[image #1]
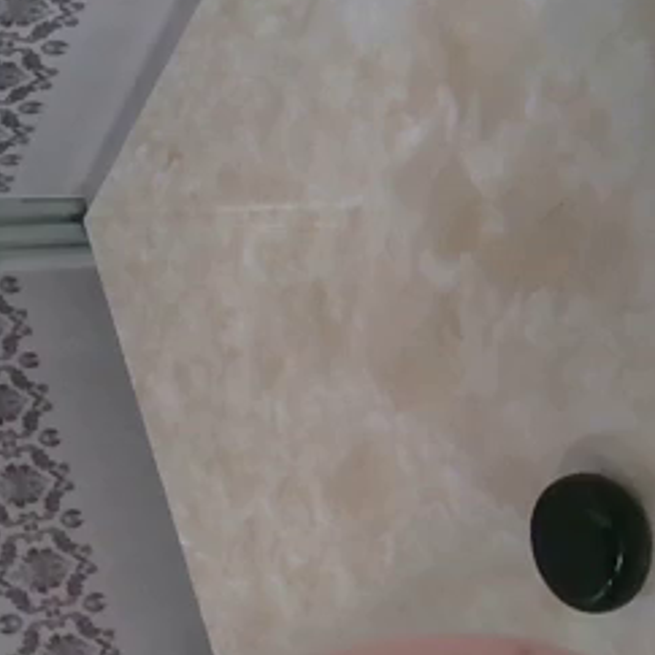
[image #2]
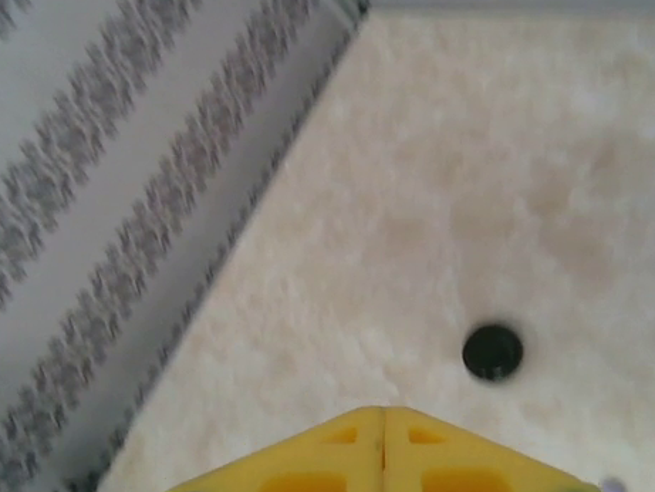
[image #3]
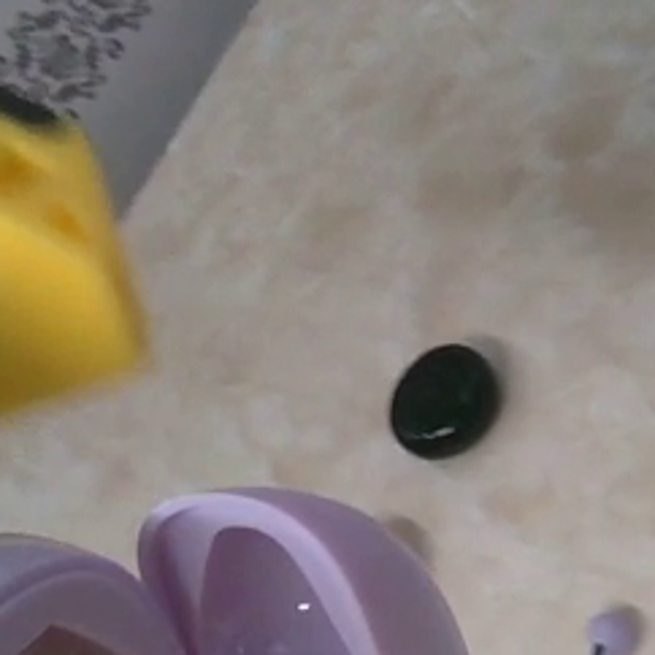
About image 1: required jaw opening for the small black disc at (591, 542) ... 4.3 centimetres.
